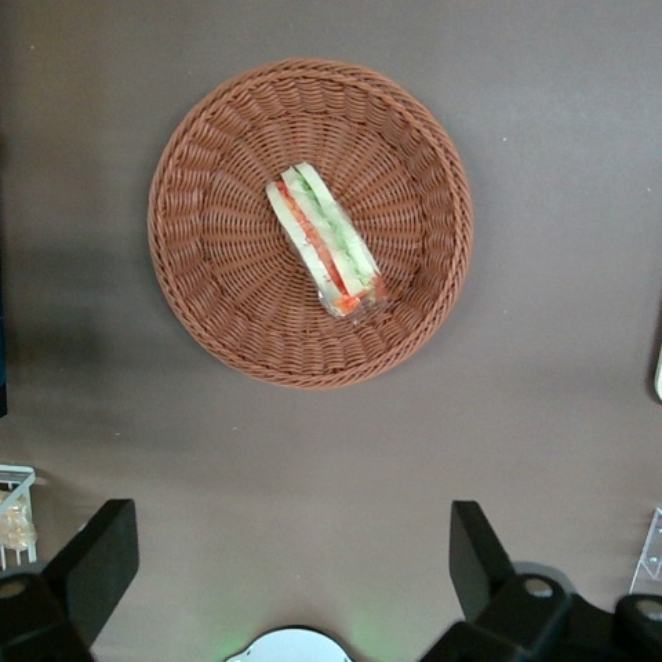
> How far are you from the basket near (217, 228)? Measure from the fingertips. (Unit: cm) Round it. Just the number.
41
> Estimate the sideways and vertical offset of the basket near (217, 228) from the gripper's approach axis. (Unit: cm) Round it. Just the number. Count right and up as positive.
(-10, 10)
